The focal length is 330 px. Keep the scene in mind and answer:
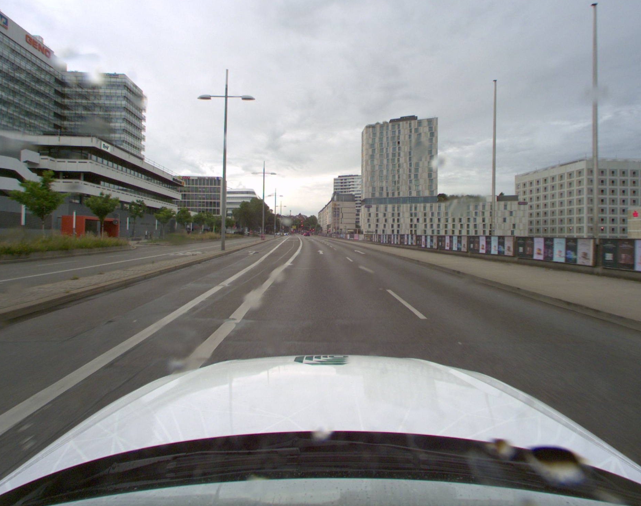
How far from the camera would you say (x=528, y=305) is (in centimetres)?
730

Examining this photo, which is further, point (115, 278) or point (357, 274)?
point (357, 274)

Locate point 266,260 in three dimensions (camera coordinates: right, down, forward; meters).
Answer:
(-3.24, 0.41, 20.14)

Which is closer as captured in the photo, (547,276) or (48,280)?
(547,276)

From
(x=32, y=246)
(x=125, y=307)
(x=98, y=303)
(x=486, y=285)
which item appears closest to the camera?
(x=125, y=307)

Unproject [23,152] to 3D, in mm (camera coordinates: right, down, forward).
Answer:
(-46624, -15534, 50854)

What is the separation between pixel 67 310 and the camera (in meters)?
7.07

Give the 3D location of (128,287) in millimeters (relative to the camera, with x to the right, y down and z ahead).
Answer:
(-5835, 1034, 10145)

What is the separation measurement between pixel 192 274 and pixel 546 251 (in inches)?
537

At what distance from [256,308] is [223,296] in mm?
1685

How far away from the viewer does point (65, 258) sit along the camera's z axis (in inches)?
928

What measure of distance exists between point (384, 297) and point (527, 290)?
11.5ft

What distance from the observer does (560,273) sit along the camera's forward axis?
37.0 ft

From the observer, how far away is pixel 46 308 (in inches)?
276

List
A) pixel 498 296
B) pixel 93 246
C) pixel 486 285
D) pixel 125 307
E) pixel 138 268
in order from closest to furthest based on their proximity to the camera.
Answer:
pixel 125 307 → pixel 498 296 → pixel 486 285 → pixel 138 268 → pixel 93 246

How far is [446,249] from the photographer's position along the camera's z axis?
21.0 metres

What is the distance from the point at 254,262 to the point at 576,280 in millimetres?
13934

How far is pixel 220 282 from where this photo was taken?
10.8 metres

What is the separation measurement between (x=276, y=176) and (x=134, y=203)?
37055 mm

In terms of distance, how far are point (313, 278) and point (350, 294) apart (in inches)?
124

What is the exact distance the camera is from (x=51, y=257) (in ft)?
75.6

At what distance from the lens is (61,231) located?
52.5 m

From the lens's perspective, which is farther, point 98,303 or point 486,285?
point 486,285
